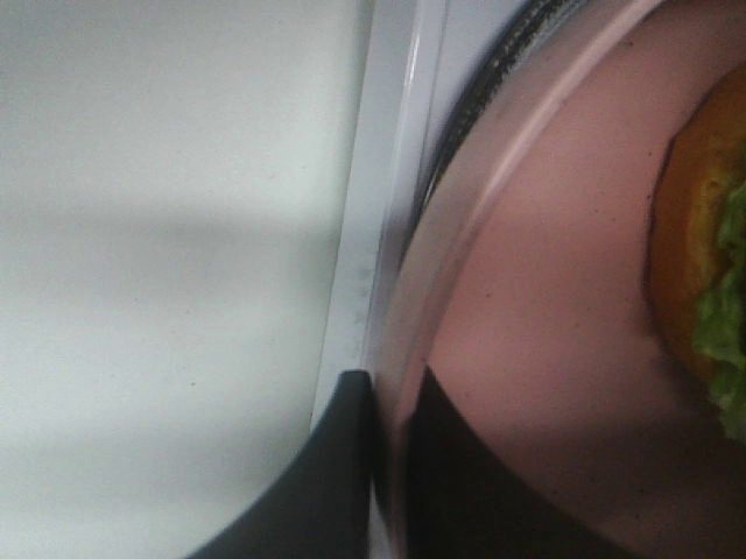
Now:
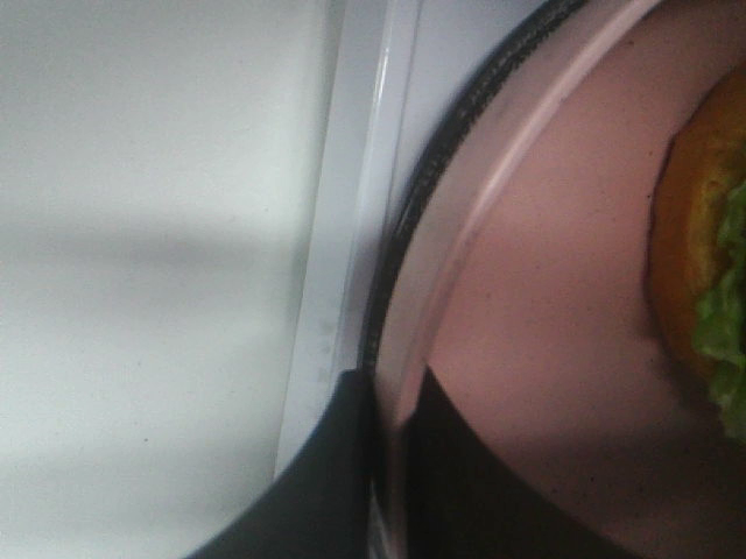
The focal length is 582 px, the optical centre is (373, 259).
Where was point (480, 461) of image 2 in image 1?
on the gripper
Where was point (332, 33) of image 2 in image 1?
[361, 12]
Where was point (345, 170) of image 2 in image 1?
[377, 145]
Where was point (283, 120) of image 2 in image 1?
[314, 99]
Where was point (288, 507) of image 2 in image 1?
on the gripper
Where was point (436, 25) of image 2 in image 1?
out of view
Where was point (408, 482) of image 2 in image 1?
on the gripper
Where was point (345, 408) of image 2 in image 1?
on the gripper
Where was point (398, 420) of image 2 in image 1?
on the gripper
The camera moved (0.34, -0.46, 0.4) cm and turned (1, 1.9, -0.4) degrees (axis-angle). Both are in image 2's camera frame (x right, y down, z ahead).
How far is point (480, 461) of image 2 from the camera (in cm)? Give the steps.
Match in image 1: it moves with the camera, so can't triangulate
Estimated depth ≈ 7.9 cm
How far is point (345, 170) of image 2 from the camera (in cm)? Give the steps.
Match in image 1: (377, 145)
Lens distortion: small
With the camera's turn undone = (377, 145) rotated by (-1, -1.9, 0.4) degrees = (358, 155)
Disparity in y = 155 - 170 = -15 px
Pixels from centre = 155 - 259 = -104 px
Depth = (focal length × move down - pixels from centre × move ahead) / disparity = (582 × (-0.46) - (-104) × 0.4) / (-15) = (-267.72 - (-41.6)) / (-15) = -226.12 / (-15) = 15.1 cm
